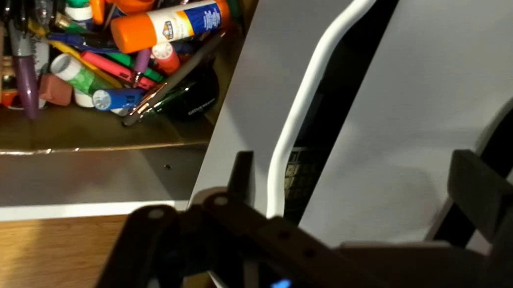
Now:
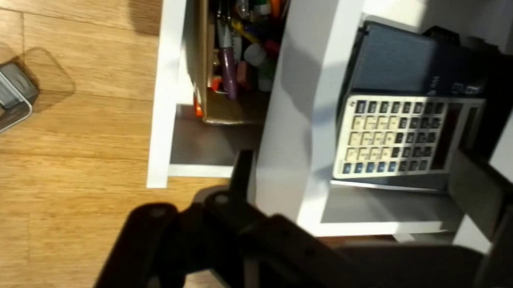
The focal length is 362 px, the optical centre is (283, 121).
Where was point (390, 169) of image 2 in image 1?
hidden
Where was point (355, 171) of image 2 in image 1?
hidden
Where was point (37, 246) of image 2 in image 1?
out of view
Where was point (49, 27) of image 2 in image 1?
out of view
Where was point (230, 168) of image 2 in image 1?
[22, 208]
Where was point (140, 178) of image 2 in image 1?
out of view
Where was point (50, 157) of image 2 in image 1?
out of view
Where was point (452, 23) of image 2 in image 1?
hidden
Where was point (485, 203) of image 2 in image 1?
on the gripper
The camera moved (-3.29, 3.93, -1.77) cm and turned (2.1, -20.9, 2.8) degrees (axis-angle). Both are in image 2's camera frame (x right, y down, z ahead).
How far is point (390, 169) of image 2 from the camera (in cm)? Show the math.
Same point in image 1: hidden, so can't triangulate
Depth by eye: about 30.2 cm
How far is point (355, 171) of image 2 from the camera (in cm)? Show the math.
Same point in image 1: hidden, so can't triangulate
Depth by eye: about 29.2 cm
